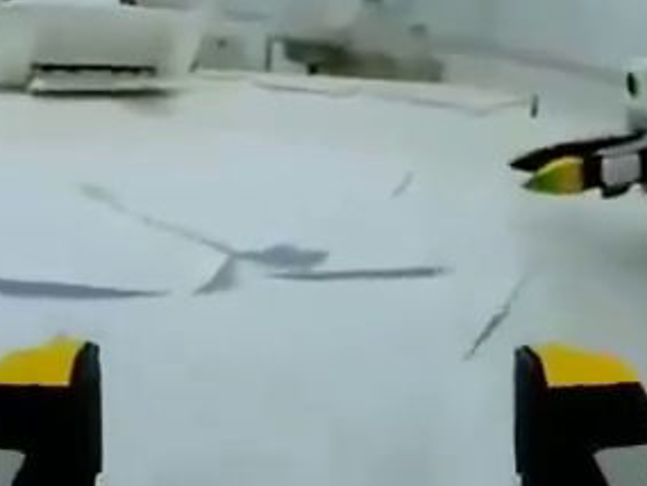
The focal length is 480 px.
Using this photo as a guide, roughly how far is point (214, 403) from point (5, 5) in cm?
70.3

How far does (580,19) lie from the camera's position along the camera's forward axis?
1.961 metres

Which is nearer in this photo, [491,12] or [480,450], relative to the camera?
[480,450]

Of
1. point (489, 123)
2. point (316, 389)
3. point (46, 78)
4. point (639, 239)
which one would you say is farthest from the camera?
point (489, 123)

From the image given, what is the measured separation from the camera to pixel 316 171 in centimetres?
49.0

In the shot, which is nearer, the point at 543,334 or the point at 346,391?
the point at 346,391

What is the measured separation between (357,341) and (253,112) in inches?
22.83

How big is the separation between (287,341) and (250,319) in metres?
0.024

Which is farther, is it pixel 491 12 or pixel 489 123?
pixel 491 12

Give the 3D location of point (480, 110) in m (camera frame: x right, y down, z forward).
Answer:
(0.414, -0.331, 1.172)

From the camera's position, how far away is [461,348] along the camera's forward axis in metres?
0.239

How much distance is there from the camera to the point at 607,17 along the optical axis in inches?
73.00

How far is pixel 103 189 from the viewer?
13.86 inches

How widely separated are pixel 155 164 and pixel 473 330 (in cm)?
31.8

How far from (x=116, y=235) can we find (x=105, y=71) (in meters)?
0.623

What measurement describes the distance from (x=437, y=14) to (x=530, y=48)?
25.95 inches

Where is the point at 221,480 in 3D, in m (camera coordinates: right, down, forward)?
(-0.032, 0.083, 0.147)

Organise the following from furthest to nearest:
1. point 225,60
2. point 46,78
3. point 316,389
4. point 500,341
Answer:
point 225,60 > point 46,78 > point 500,341 > point 316,389

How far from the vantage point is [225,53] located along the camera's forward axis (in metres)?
3.280

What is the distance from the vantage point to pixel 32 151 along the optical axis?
39.7 cm

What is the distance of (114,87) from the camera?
70.0 cm

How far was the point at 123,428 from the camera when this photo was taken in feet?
0.516

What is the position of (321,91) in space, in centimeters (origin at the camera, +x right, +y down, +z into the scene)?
(-0.4, -34.9, 107.3)
